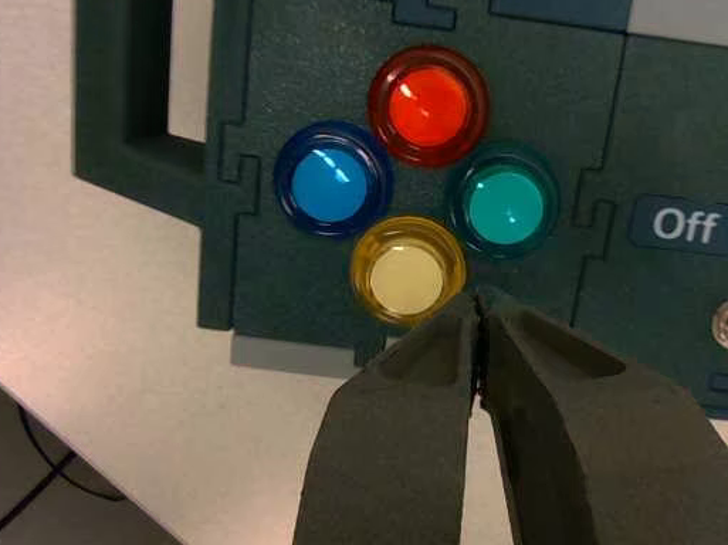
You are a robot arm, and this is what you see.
In reality, the orange-red button at pixel <429, 105> is 32 millimetres wide.
From the lens, the yellow button at pixel <407, 270> is about 164 millimetres away.
From the viewpoint of this photo, the blue button at pixel <334, 180> is 158 millimetres away.
